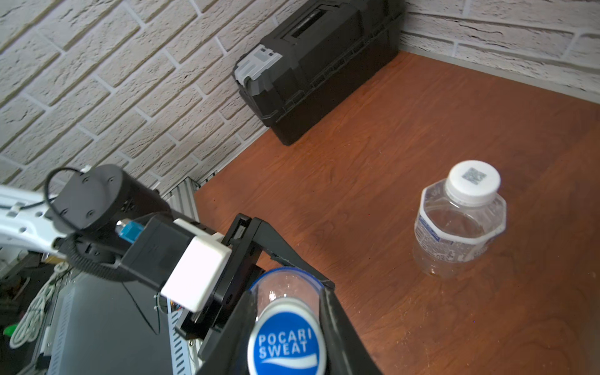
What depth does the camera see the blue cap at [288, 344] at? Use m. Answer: 0.068
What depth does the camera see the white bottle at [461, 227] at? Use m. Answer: 0.177
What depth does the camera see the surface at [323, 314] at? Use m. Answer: 0.080
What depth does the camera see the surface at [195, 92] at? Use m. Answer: 0.564
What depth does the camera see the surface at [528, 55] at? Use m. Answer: 0.380
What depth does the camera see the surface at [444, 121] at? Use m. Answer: 0.427
